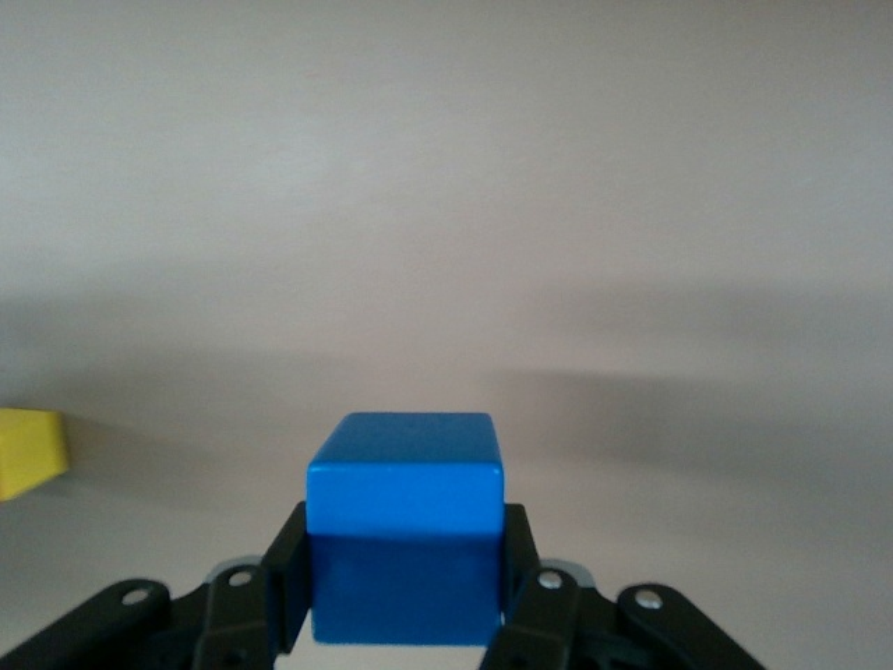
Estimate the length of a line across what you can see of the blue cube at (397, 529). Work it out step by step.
Physical size ≈ 4.8 cm
Edge pixels: (307, 529), (503, 529)
Size in pixels = 503 - 307 = 196 px
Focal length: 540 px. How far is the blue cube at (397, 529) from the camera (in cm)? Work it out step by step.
Distance from the camera = focal length * physical size / size in pixels = 540 * 4.8 / 196 = 13.2 cm
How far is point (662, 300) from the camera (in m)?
0.314
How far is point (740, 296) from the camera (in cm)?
30.7
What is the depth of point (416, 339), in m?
0.344
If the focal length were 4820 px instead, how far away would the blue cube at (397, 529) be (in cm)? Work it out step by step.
Distance from the camera = focal length * physical size / size in pixels = 4820 * 4.8 / 196 = 118.0 cm
